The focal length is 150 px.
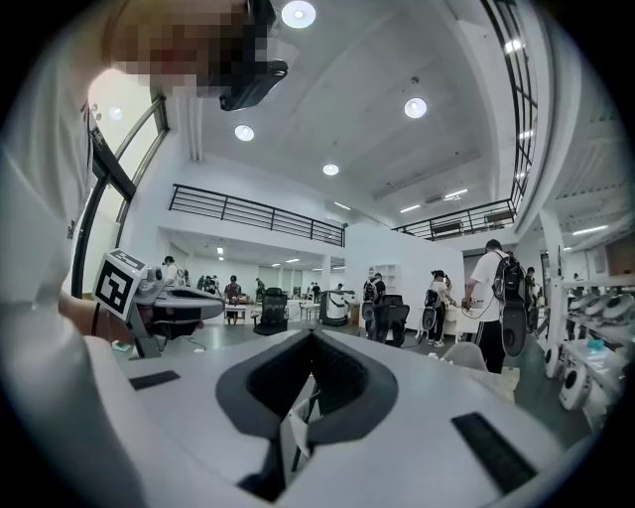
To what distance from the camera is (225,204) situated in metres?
3.91

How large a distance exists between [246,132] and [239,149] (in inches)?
57.37

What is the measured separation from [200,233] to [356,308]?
5.12 metres

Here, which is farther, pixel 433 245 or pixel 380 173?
pixel 380 173

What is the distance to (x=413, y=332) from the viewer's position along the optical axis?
10.866ft

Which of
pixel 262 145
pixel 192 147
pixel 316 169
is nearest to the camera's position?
pixel 192 147

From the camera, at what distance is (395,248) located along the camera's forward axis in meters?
4.12

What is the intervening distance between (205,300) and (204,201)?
4.80m

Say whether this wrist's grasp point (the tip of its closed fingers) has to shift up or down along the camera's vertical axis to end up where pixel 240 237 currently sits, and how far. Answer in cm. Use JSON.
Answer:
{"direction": "up", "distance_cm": 58.2}

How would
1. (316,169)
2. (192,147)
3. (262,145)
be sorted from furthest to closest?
(316,169)
(262,145)
(192,147)

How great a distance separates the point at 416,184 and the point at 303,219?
18.317 feet

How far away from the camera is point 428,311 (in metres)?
2.51

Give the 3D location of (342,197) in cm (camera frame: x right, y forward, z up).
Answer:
(127.1, 645.0, 263.2)

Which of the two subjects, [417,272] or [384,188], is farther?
[384,188]

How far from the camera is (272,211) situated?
15.354ft

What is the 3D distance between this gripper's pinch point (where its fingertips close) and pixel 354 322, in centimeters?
504.3

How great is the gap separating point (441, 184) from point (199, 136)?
9.26 meters

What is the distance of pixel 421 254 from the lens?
3508 millimetres

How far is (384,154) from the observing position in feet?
15.31

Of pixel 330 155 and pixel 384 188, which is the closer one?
pixel 330 155

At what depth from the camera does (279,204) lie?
4924 mm

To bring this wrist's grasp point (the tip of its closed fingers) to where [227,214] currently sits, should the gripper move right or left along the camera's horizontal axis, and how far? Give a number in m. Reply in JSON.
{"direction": "left", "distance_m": 2.526}

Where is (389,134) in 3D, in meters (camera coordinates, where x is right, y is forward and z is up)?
(2.438, 3.793, 3.974)

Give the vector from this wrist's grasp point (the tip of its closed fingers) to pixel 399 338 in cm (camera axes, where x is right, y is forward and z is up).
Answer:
(124.6, 175.3, -115.8)

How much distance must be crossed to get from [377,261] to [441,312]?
2.40 metres

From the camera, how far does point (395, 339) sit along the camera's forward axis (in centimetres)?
185.5

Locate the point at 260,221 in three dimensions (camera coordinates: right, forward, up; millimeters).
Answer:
(-1688, 4457, 1073)
